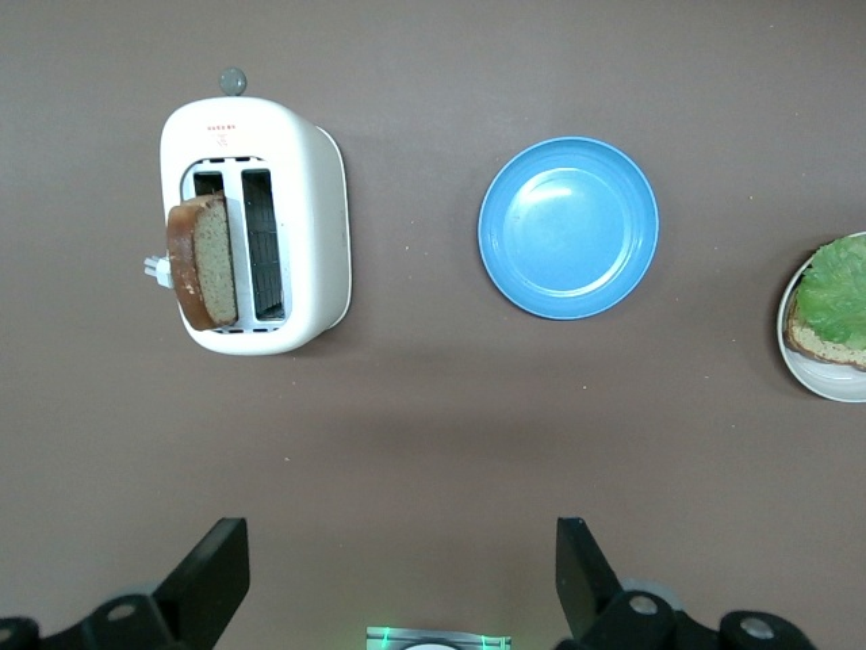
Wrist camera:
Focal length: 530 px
Prompt: If the toaster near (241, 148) and the lettuce were both pushed leftward across the camera's view, which of the toaster or the lettuce would be in the lead?
a. the toaster
b. the lettuce
Response: a

Prompt: After an up-down flip of the picture, where would the toaster sit relative to the lettuce: right or left?
a. right
b. left
Response: b

Prompt: Dragging the blue plate near (570, 210) to the left in the image: toward the centre or away from the centre?
a. toward the centre
b. away from the centre
Response: a

Prompt: Facing the same way as the lens, would the blue plate near (570, 210) be off to your left or right?
a. left
b. right
Response: b

